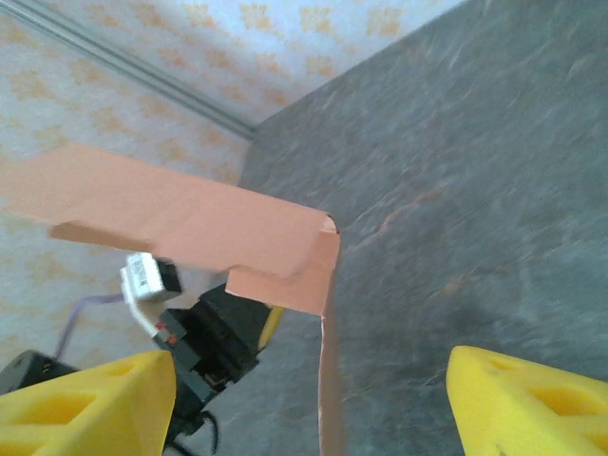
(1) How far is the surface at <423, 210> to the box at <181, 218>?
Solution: 0.28 m.
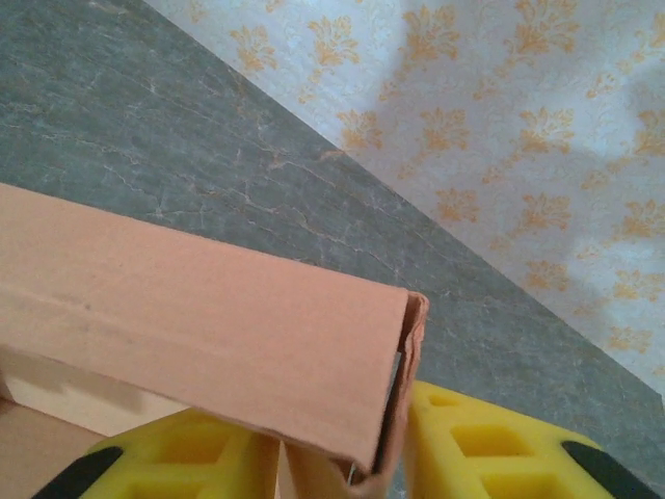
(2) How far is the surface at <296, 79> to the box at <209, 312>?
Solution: 0.42 m.
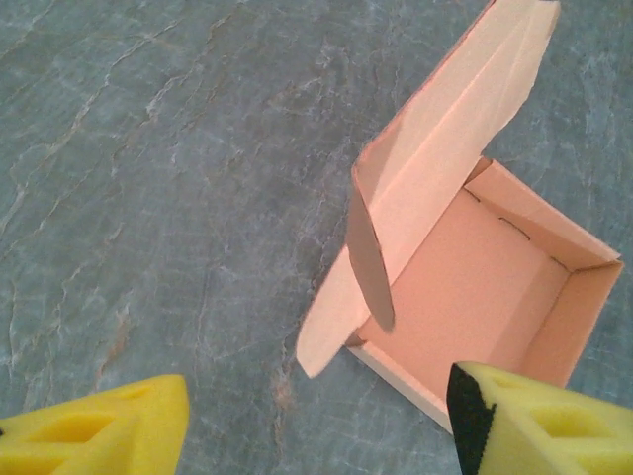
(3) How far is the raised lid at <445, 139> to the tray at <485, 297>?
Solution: 0.16 m.
